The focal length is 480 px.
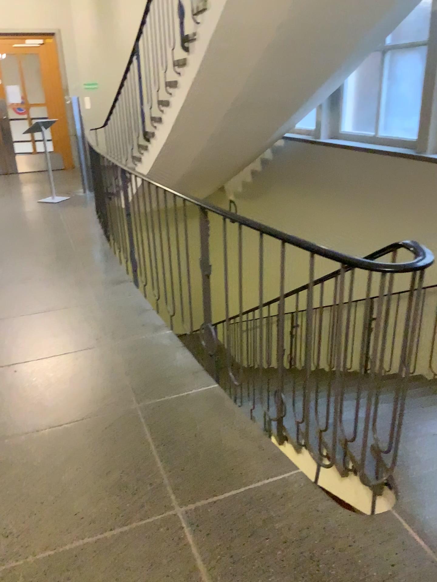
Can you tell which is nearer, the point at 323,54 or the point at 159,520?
the point at 159,520

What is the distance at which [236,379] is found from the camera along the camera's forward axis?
3639mm

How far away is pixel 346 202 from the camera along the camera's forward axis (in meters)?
4.99

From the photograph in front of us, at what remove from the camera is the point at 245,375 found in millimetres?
3582

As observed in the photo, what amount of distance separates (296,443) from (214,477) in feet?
3.46

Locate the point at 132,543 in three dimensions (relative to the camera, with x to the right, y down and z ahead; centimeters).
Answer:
(-28, 86, 160)

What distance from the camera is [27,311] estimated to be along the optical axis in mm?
3398

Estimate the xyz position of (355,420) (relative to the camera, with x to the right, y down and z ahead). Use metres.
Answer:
(0.53, 0.52, 1.85)

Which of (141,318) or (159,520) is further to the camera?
(141,318)

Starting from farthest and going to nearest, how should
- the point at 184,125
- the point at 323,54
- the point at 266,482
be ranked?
1. the point at 184,125
2. the point at 323,54
3. the point at 266,482

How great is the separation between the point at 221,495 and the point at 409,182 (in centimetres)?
343

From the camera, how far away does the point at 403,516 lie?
1678mm

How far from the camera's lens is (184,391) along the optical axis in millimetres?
2414

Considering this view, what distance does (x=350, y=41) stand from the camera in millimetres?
3639

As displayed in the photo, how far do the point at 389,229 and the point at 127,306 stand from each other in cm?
258

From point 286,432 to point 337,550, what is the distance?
1.47 meters

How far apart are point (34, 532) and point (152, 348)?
1.29m

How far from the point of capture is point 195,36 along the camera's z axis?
12.0 ft

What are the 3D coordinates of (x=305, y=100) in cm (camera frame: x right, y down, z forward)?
(83, -175, 457)

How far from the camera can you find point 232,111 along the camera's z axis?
4.45m

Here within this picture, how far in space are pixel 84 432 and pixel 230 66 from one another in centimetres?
297

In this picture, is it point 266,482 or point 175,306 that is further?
point 175,306

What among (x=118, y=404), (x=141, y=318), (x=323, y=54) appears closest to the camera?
(x=118, y=404)
